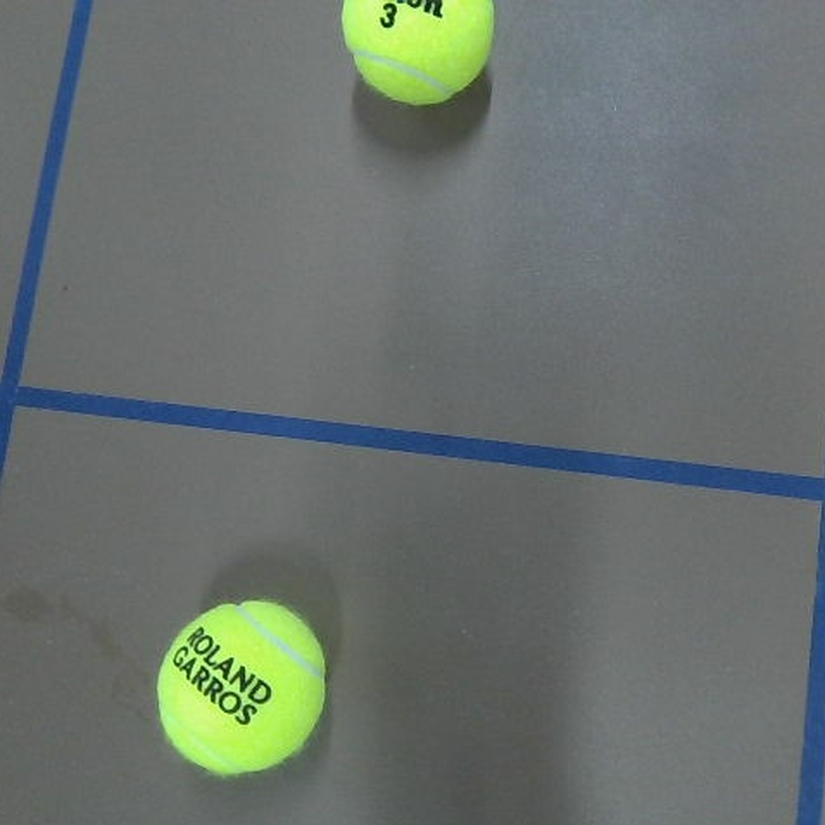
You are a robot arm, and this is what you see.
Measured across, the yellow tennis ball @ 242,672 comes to 6.5 centimetres.
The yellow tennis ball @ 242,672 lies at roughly 31.3 centimetres from the camera.
